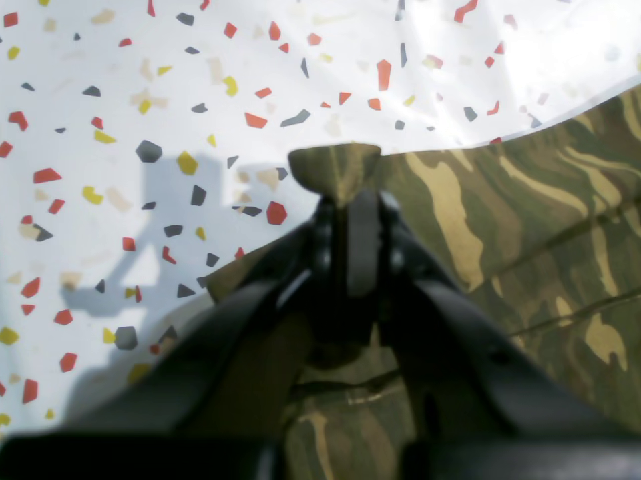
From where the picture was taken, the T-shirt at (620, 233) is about 0.200 metres away.
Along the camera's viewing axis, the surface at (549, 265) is 0.197 metres out.
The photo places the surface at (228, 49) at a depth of 0.233 metres.
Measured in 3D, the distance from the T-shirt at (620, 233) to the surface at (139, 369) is 0.300 metres.
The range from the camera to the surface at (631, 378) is 0.191 metres.
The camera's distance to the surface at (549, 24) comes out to 0.226 metres.
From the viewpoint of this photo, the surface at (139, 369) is 0.226 metres away.
